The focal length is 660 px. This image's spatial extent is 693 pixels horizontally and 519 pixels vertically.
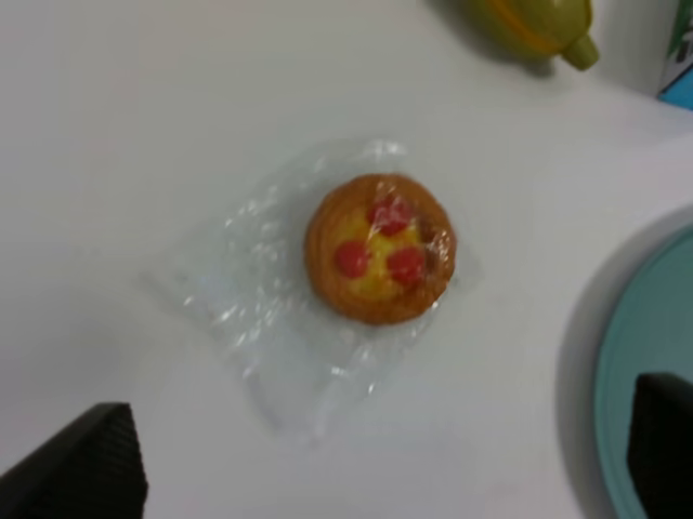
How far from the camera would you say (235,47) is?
37.1 centimetres

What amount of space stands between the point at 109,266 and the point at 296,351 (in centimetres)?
10.5

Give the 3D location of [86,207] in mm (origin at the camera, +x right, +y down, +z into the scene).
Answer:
(-135, -25, 347)

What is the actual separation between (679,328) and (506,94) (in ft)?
0.499

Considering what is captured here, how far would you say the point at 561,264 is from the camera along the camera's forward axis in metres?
0.345

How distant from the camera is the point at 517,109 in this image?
0.365 metres

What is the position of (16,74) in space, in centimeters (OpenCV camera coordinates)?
(-18.0, -10.0, 36.4)

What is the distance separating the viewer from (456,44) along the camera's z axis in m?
0.374

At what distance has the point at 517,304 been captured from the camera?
1.114ft

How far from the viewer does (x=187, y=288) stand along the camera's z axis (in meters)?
0.338

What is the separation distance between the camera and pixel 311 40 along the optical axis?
0.373m

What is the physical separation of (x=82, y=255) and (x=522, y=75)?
25.6cm

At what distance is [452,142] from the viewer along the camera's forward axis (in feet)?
1.182

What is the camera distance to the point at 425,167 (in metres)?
0.356

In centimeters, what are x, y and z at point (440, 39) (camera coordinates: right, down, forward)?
(5.4, -12.2, 37.5)

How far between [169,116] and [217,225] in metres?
0.068

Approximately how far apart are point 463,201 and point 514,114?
0.193 ft

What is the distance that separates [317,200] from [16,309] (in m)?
0.161
